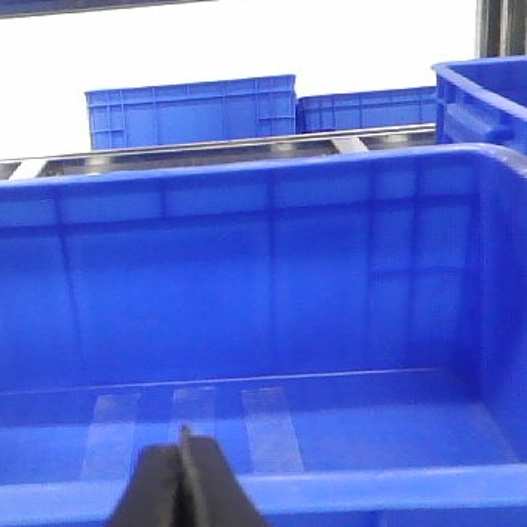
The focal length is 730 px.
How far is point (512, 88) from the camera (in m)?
0.76
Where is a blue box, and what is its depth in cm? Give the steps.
Location: (248, 106)
Endpoints: (90, 121), (294, 104)
Size in pixels = sqrt((294 - 90)^2 + (121 - 104)^2) = 205 px
True size: about 41.6 cm
Distance from the camera = focal length * true size / size in pixels = 730 * 41.6 / 205 = 148.1 cm
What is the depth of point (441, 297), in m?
0.50
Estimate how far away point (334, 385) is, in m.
0.51
